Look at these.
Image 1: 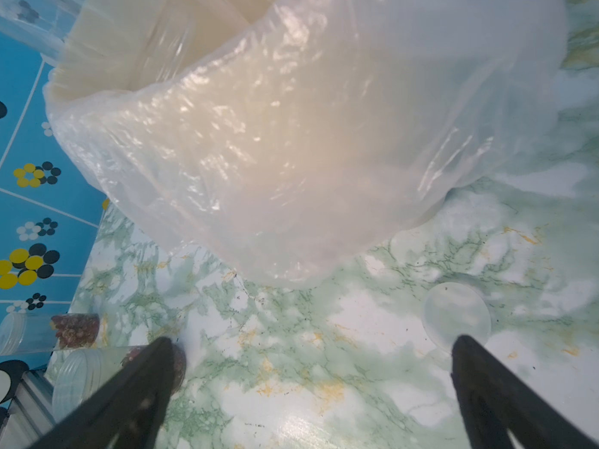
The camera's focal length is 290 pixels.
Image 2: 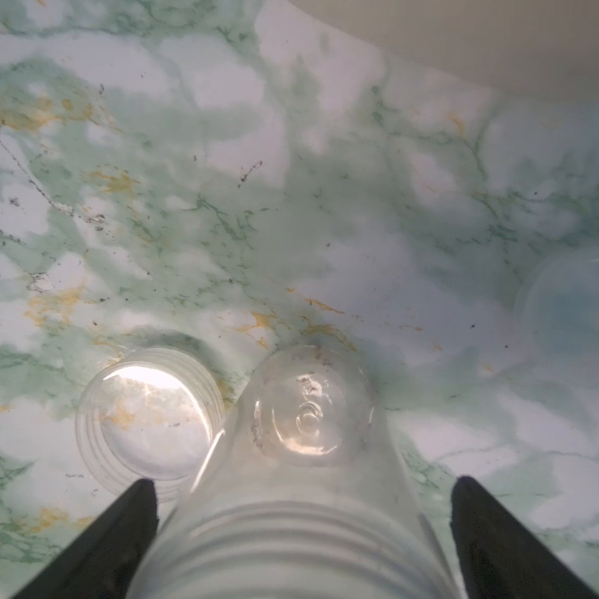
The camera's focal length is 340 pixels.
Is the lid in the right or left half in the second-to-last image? left
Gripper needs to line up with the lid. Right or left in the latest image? left
